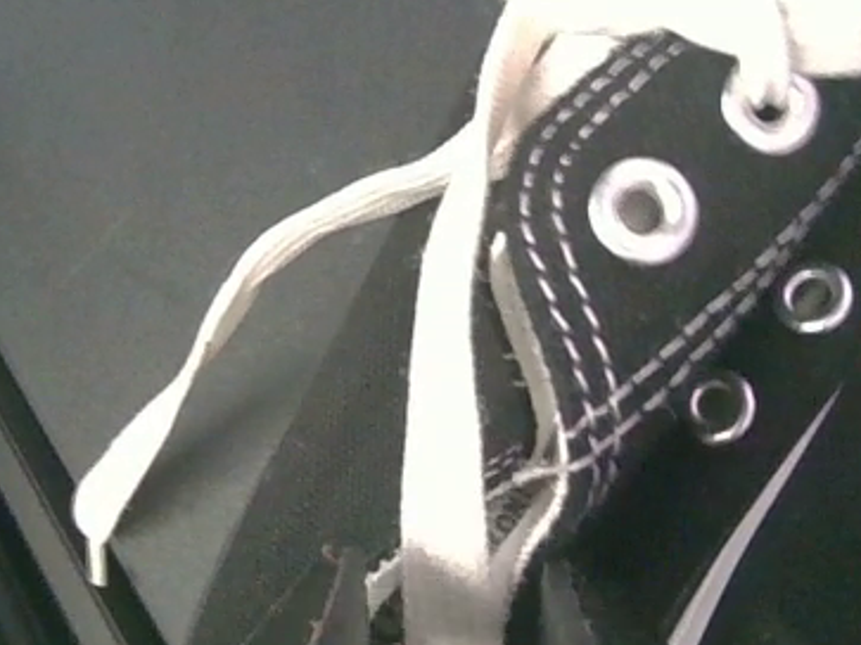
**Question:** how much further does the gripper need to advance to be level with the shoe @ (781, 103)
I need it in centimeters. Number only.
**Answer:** 1.8

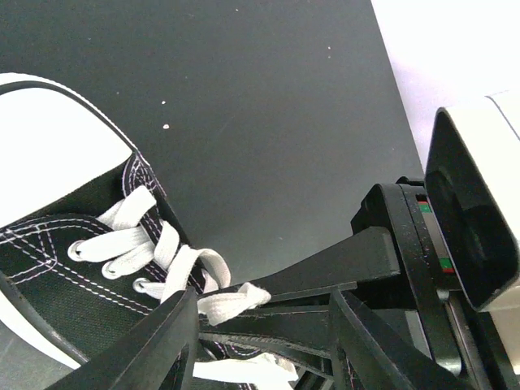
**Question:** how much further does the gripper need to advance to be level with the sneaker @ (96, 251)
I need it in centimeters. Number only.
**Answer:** 4.1

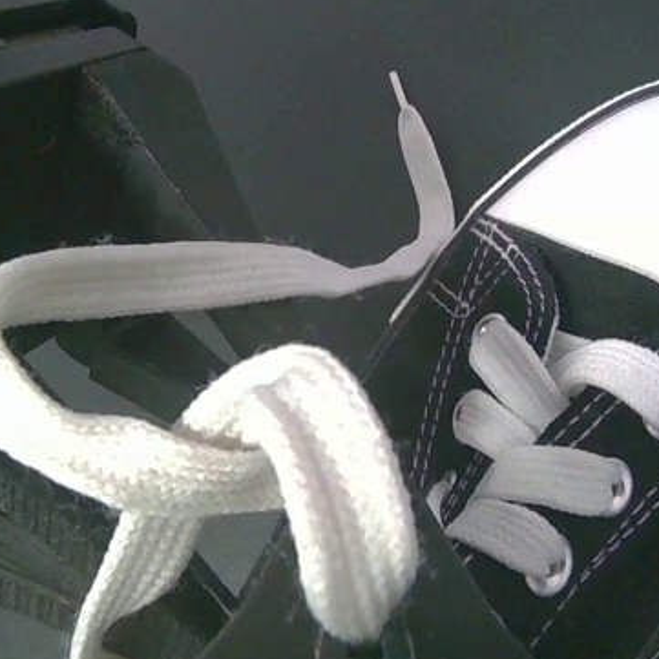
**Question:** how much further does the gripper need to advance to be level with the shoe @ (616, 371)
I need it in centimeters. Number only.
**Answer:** 3.1

